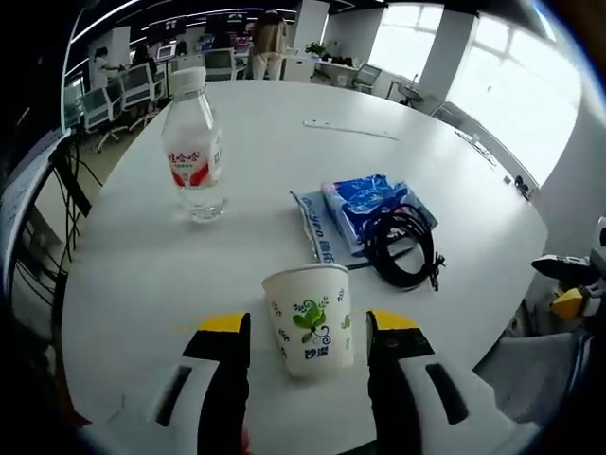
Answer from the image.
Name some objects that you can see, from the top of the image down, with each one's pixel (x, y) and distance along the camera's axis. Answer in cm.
office chair: [366, 76], 238.1 cm
office chair: [411, 95], 216.5 cm
office chair: [442, 112], 164.4 cm
white plastic strip: [314, 123], 46.1 cm
clear plastic bottle: [190, 135], 13.4 cm
blue tissue pack: [335, 216], 24.3 cm
black coiled cable: [402, 219], 25.3 cm
white paper cup: [310, 308], 13.0 cm

